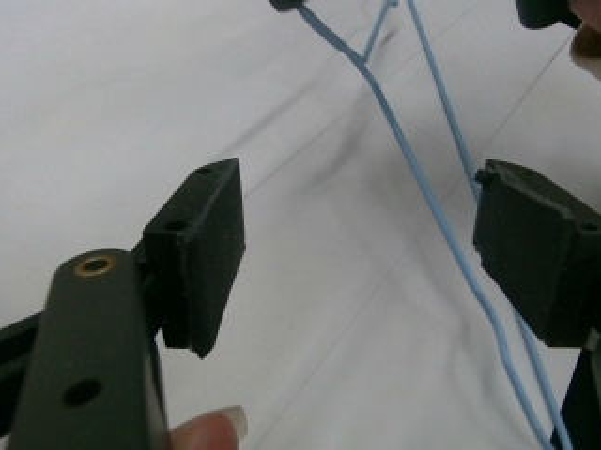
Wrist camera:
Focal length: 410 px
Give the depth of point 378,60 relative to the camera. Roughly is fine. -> around 13in
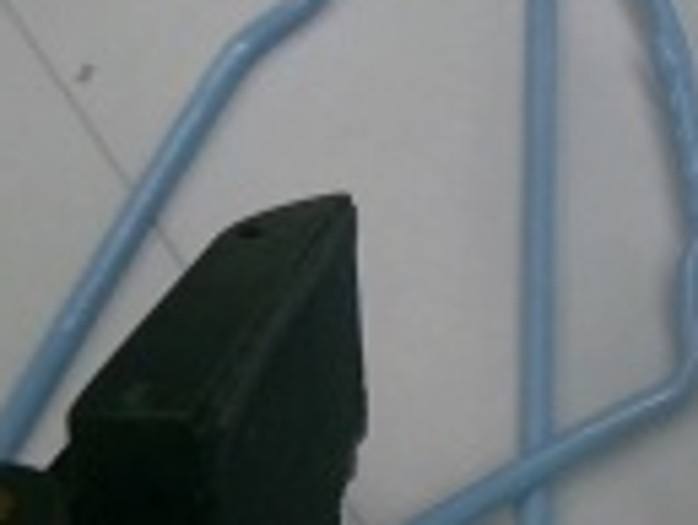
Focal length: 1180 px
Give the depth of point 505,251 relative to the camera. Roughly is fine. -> around 7in
